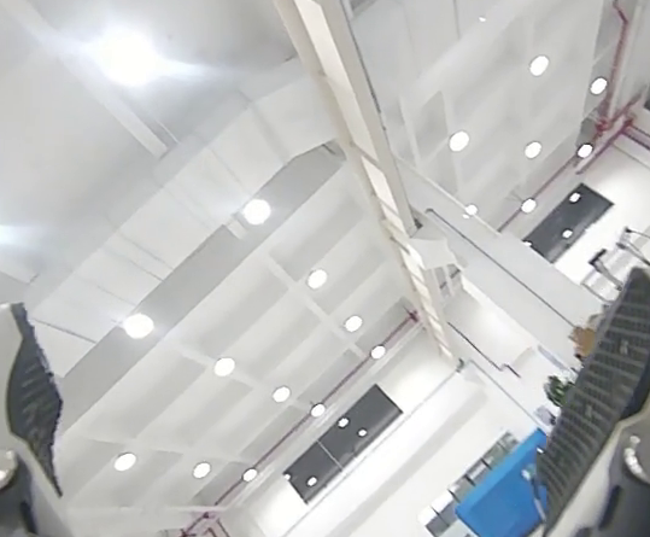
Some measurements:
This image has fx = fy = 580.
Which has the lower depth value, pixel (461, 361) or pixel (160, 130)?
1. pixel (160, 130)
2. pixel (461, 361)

1. pixel (160, 130)

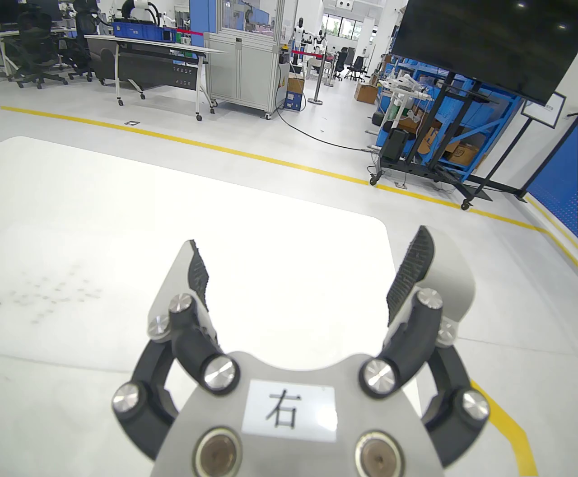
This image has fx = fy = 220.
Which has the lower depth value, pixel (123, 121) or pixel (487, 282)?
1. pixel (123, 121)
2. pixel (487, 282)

2. pixel (487, 282)

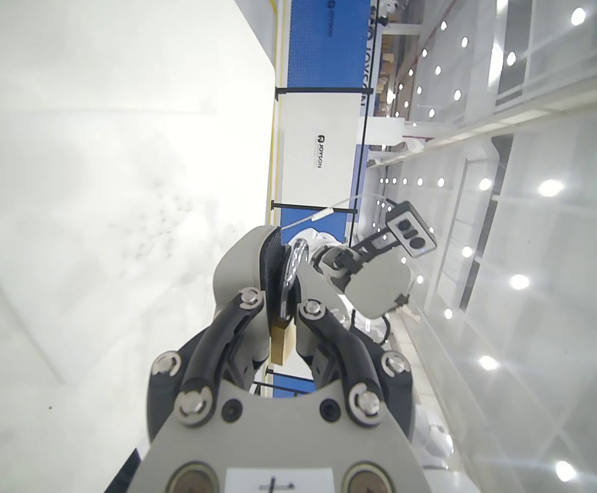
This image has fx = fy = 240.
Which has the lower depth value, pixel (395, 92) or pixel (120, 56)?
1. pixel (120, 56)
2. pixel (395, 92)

1. pixel (120, 56)

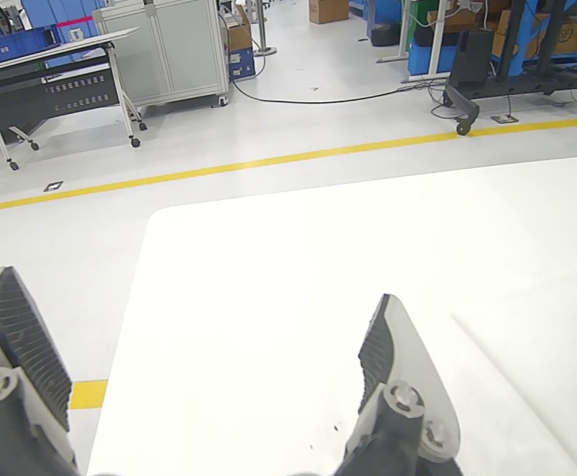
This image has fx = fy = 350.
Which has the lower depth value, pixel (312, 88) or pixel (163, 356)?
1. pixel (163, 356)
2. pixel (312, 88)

1. pixel (163, 356)

